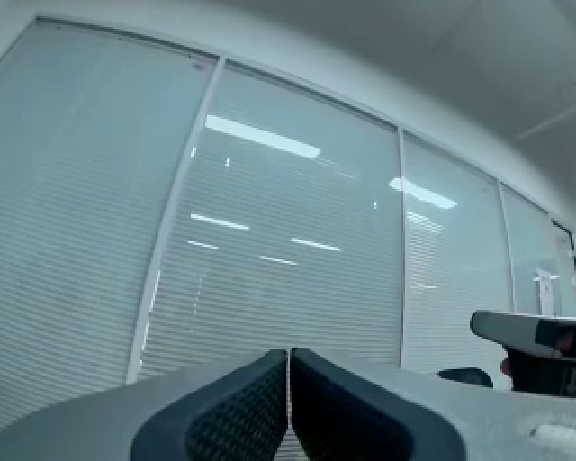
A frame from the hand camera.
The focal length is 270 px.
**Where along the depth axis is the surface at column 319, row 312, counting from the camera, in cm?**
About 110.1 cm from the camera.

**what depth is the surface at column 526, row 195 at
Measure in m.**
Its depth is about 2.050 m.

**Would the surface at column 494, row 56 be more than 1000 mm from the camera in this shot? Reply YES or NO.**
YES

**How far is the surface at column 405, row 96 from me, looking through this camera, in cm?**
About 174.1 cm.

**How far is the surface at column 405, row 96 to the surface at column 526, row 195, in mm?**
About 1545 mm apart.

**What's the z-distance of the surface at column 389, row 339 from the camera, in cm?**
Maybe 118.1 cm.

